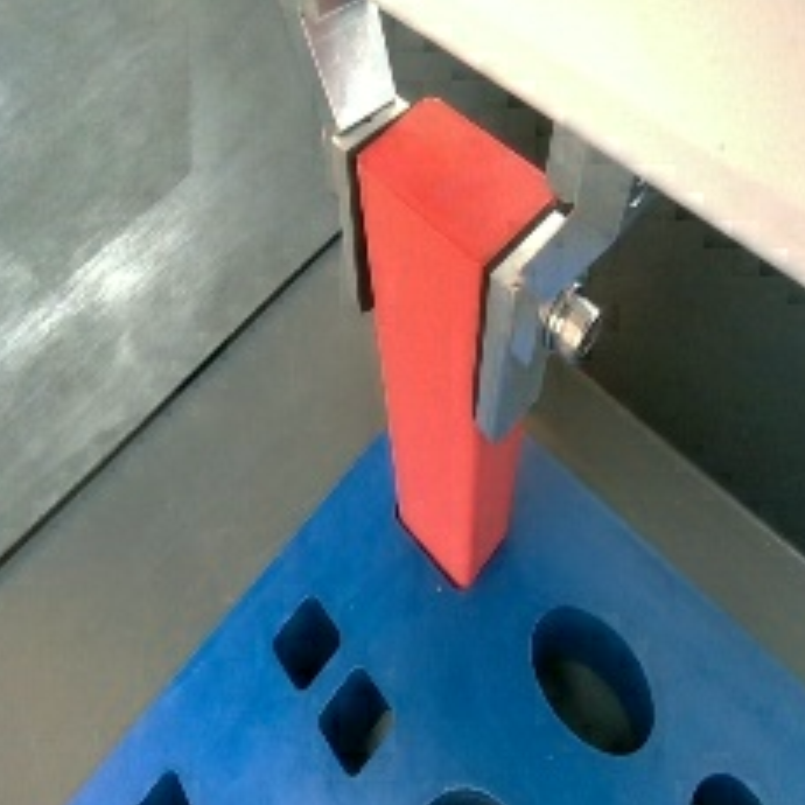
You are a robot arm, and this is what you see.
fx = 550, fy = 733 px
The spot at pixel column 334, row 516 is 5.1 cm above the table.
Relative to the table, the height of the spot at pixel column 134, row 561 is 0.0 cm.
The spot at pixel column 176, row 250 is 4.1 cm above the table.
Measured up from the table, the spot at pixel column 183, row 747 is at 5.0 cm.
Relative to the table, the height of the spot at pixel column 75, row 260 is 6.2 cm.
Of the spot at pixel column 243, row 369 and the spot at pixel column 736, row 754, the spot at pixel column 736, row 754 is higher.
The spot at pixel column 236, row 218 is 3.5 cm above the table.
